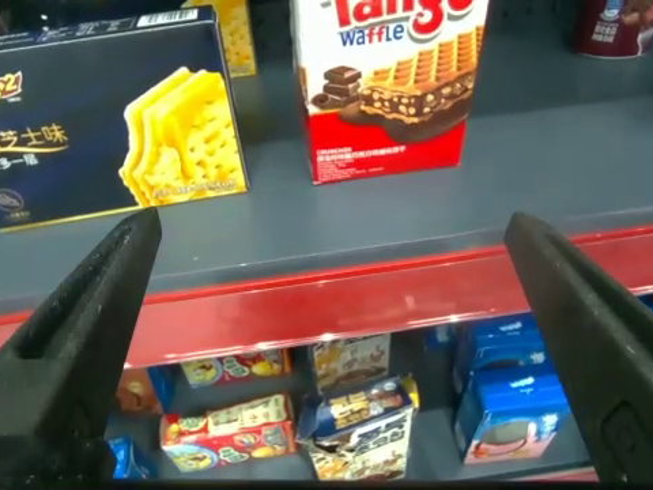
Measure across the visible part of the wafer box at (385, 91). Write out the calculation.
Real size ≈ 10.1 cm
Edge pixels: (301, 91), (474, 91)
Size in pixels = 474 − 301 = 173 px
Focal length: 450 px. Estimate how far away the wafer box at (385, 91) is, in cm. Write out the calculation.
Depth = focal length × real size ÷ size in pixels = 450 × 10.1 ÷ 173 = 26.3 cm
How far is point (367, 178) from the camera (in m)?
0.289
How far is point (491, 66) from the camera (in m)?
0.398
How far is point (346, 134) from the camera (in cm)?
26.4
